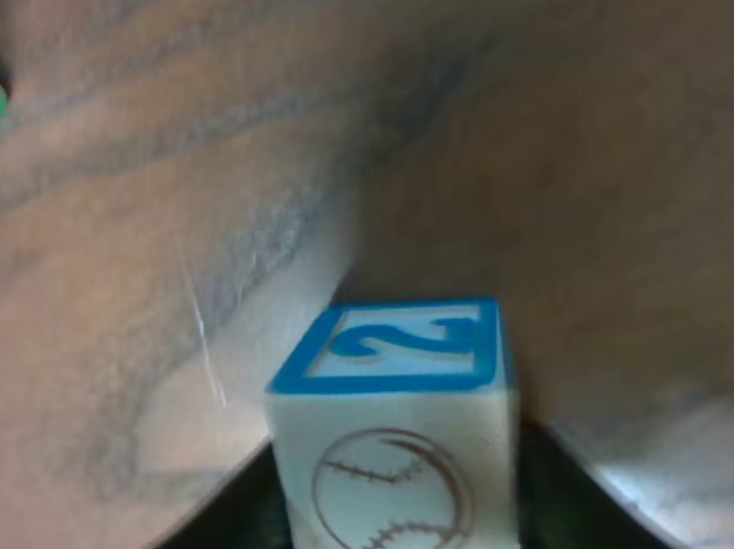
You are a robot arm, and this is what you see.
Estimate the sideways and vertical offset of the block seen at (394, 402) from the gripper's line of sight. (Unit: millimetres) Just the number. Positive means right and down.
-1, -28
